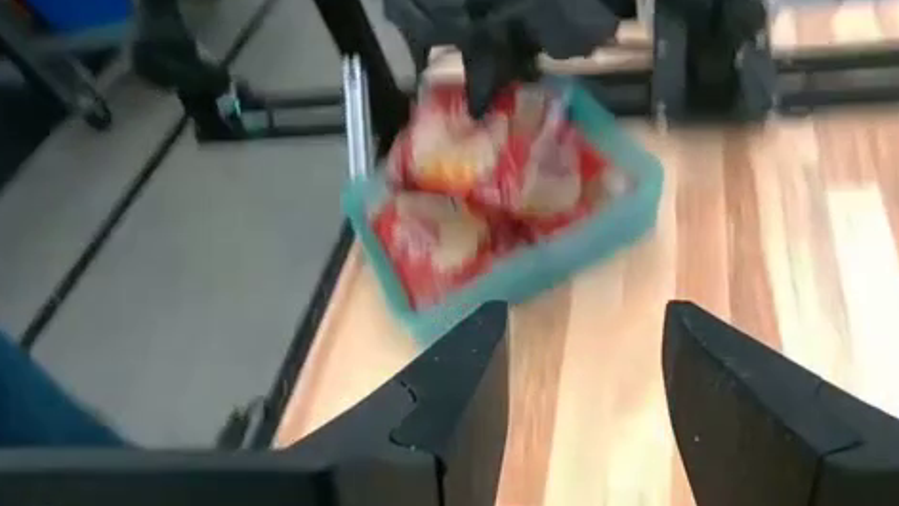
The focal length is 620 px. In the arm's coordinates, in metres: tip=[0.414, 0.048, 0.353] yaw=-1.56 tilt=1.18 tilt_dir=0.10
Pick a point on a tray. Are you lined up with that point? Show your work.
Tray: at (619, 209)
Spot straight below the gripper: below the picture
Offset right in the picture ≈ 0.006 m
Offset up in the picture ≈ 0.313 m
Picture right, in the arm's axes = (cos(yaw), sin(yaw)) = (cos(-1.56), sin(-1.56)) = (0.011, -1.000)
Picture up, in the arm's axes = (-sin(yaw), cos(yaw)) = (1.000, 0.011)
Move = offset right × picture right + offset up × picture up = 0.006 × (0.011, -1.000) + 0.313 × (1.000, 0.011) = (0.313, -0.003) m
New position = tip + move = (0.414, 0.048) + (0.313, -0.003) = (0.727, 0.045) m
Length of the move = √(0.313² + (-0.003)²) = 0.313 m
Lined up (within 0.02 m)? 0.313 ≥ 0.02, so no
